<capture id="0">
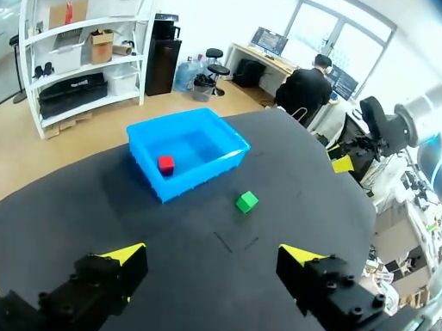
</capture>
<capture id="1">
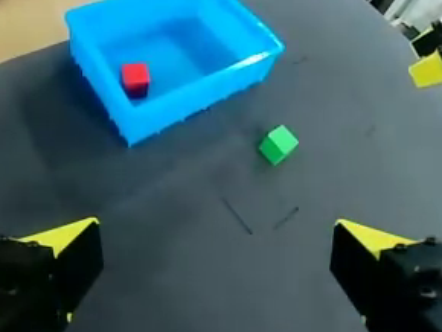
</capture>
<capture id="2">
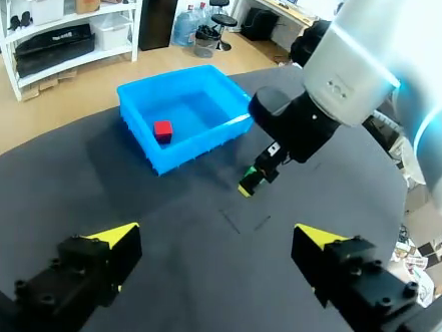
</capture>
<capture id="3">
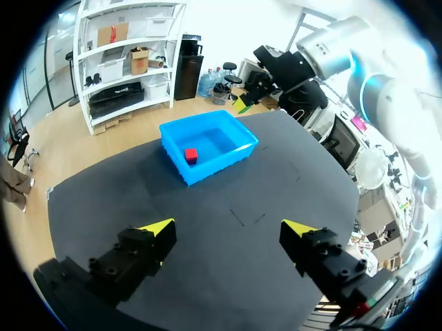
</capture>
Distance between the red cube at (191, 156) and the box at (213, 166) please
2.5 in.
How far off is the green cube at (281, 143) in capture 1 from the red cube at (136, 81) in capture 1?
7.0 in.
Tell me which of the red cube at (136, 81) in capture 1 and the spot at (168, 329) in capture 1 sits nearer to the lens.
The spot at (168, 329) in capture 1.
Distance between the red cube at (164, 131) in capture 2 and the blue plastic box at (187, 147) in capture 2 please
2.5 in.
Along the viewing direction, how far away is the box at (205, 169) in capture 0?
13.3 in.
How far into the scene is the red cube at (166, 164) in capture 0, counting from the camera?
13.7 in.
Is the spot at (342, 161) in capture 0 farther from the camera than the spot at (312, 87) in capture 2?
Yep.
